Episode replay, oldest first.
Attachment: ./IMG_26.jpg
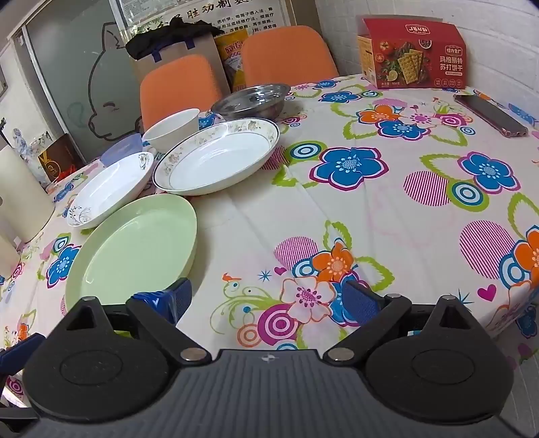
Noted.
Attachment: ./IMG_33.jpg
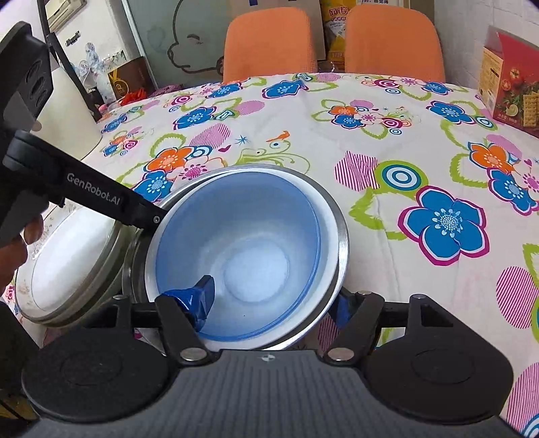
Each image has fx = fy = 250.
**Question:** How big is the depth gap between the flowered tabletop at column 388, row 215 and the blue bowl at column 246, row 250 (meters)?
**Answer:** 0.027

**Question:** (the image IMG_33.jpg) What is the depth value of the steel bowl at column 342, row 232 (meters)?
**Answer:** 0.125

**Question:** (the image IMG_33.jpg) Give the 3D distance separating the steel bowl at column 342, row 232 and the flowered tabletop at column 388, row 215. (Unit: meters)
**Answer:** 0.094

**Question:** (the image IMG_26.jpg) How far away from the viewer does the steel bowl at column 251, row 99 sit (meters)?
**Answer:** 0.443

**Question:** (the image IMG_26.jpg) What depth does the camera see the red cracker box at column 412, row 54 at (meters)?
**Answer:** 0.364

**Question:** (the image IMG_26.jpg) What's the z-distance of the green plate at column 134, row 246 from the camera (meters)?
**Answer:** 0.261

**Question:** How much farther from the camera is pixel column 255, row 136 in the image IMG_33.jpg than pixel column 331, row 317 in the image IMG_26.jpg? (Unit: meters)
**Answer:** 0.153

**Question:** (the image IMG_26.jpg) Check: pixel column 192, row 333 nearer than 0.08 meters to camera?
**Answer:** no

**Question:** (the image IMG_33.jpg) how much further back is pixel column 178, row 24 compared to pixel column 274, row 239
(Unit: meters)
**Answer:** 0.991

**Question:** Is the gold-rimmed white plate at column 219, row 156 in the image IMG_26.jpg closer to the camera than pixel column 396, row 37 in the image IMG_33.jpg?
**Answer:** yes

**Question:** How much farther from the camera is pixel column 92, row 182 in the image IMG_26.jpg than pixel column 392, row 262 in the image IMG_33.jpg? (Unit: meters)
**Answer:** 0.215

